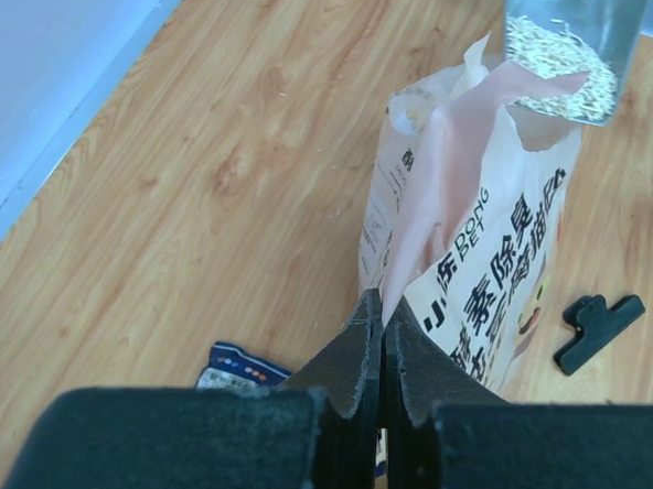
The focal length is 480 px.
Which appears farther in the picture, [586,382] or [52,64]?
[52,64]

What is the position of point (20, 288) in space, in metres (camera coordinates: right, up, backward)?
(-0.265, -0.038, -0.452)

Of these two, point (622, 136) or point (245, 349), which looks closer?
point (245, 349)

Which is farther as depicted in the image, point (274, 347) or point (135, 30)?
point (135, 30)

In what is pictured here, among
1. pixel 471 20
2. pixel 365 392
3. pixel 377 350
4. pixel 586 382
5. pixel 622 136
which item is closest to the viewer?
pixel 365 392

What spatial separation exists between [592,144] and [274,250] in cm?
34.3

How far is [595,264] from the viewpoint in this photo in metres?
0.424

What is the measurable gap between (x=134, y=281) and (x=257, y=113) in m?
0.201

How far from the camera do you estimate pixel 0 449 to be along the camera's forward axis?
1.336ft

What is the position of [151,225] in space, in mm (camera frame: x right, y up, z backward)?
(-159, 18, -464)

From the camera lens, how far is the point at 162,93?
513mm

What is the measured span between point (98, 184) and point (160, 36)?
0.591 feet

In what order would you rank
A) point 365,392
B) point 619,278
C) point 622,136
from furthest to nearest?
point 622,136
point 619,278
point 365,392

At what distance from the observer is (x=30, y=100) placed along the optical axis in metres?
0.481

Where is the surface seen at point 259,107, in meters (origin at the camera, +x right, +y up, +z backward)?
(-0.067, 0.141, -0.501)

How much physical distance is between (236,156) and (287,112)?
0.070 meters

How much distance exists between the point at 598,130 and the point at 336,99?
10.96 inches

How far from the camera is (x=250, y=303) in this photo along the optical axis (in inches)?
17.06

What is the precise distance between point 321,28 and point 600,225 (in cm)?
36.4

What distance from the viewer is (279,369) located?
0.399m

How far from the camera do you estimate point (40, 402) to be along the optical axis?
1.369 feet

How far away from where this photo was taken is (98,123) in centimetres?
50.4

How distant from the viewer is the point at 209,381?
15.02 inches
